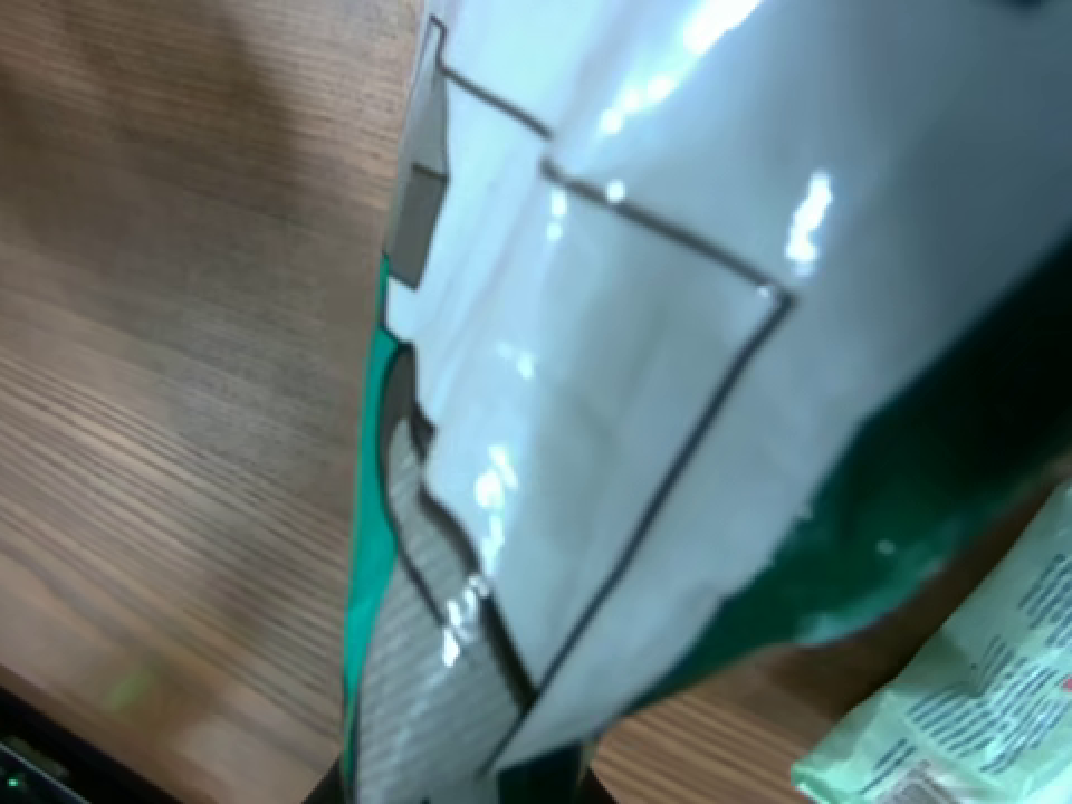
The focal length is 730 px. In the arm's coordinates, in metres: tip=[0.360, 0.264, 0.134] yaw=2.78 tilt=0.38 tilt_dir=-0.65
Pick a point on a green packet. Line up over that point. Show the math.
Green packet: pixel (1028, 713)
Where the gripper would land: (633, 373)
Offset right in the image ≈ 0.108 m
Offset up in the image ≈ -0.068 m
Image right, in the arm's axes = (cos(yaw), sin(yaw)) = (cos(2.78), sin(2.78)) = (-0.935, 0.354)
Image up, in the arm's axes = (-sin(yaw), cos(yaw)) = (-0.354, -0.935)
Move = offset right * image right + offset up * image up = 0.108 * (-0.935, 0.354) + (-0.068) * (-0.354, -0.935) = (-0.077, 0.102) m
New position = tip + move = (0.360, 0.264) + (-0.077, 0.102) = (0.283, 0.366) m
Distance to move = sqrt((-0.077)^2 + 0.102^2) = 0.128 m
Lined up already (within 0.02 m)? 0.128 >= 0.02, so no
